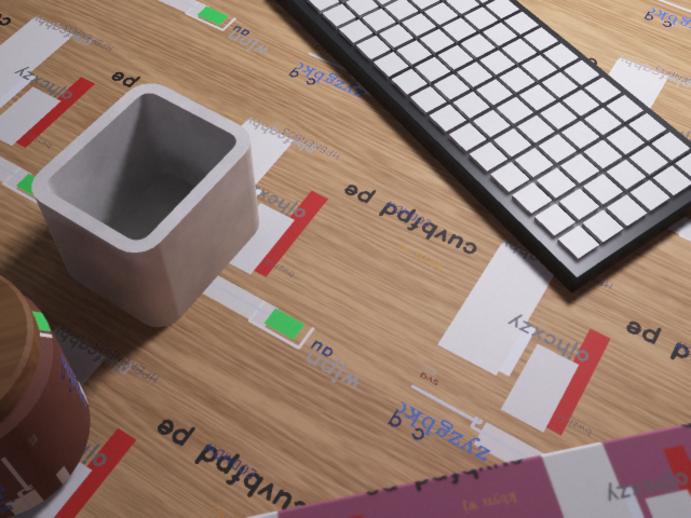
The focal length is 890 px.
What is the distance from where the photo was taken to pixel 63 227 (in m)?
0.446

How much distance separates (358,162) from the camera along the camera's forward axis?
0.548 meters

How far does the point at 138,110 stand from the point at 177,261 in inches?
3.68

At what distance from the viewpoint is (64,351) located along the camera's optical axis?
0.472 metres

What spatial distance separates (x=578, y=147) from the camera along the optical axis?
53.5 cm

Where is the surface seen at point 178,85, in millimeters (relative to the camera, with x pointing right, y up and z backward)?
(-109, 113, -583)

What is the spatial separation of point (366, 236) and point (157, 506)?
0.189 metres

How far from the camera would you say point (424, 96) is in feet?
1.827

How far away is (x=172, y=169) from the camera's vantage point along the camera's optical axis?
53.3 cm

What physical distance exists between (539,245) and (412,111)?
0.120 metres

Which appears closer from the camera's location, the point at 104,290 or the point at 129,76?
the point at 104,290

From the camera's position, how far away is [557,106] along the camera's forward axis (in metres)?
0.554

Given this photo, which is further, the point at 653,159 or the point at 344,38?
the point at 344,38

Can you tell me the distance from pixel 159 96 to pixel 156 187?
6.9 cm

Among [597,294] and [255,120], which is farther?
[255,120]

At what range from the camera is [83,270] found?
47.6 cm

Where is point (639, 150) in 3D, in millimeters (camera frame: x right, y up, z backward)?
(177, 65, -538)
